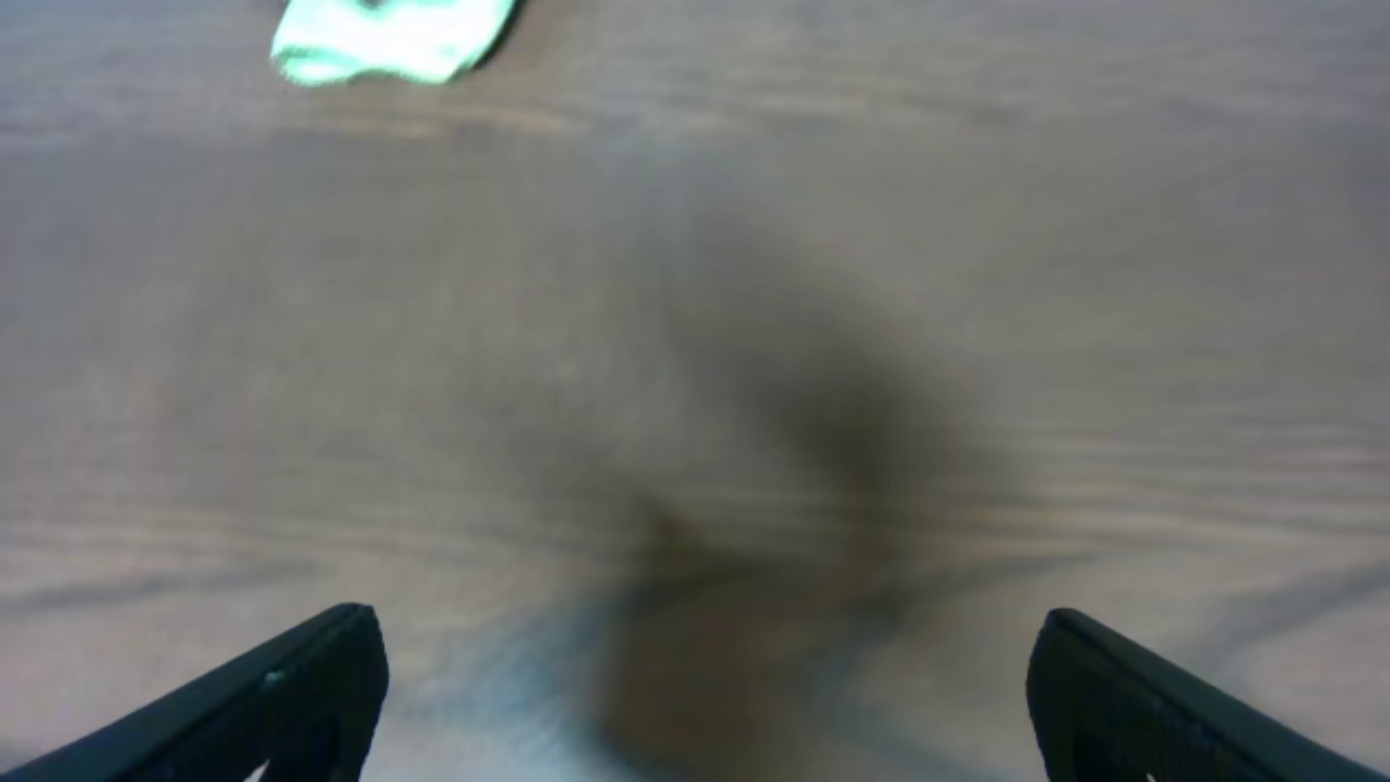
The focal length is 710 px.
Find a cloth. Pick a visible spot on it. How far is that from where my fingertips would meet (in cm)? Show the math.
Where the fingertips would meet: at (694, 641), depth ≈ 9.5 cm
Cloth: at (413, 40), depth ≈ 29.7 cm
Ahead = object depth - fingertip depth = 29.7 - 9.5 = 20.2 cm
Right of the fingertips ≈ -12.1 cm
Down from the fingertips ≈ -18.3 cm
Distance = √(ahead² + right² + down²) = √(20.2² + (-12.1)² + (-18.3)²) = 29.8 cm
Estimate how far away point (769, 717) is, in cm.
19.9
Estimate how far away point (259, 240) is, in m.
0.272
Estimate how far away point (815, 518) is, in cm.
22.3
